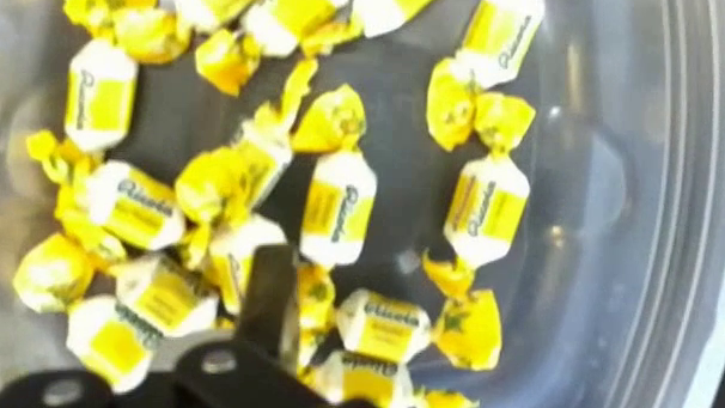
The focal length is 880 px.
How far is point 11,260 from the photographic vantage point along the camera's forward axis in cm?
20.8

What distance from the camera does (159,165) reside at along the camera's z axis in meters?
0.214

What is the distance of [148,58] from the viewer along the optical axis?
206 mm

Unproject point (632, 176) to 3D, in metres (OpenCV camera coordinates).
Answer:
(0.068, -0.007, 0.221)

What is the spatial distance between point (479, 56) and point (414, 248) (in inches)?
1.99

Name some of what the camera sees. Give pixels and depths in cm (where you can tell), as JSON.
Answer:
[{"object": "clear tub", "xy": [722, 126]}, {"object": "candies", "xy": [336, 208], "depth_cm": 20.7}]

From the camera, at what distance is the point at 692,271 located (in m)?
0.213

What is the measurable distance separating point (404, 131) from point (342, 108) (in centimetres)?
1.8

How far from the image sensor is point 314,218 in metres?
0.209

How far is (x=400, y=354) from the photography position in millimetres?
214

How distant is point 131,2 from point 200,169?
1.64 inches

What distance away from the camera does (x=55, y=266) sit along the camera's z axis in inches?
8.08

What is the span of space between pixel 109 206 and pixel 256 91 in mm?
44

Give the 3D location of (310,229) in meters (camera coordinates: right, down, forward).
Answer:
(-0.012, 0.006, 0.210)

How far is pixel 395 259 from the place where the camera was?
22.3 centimetres
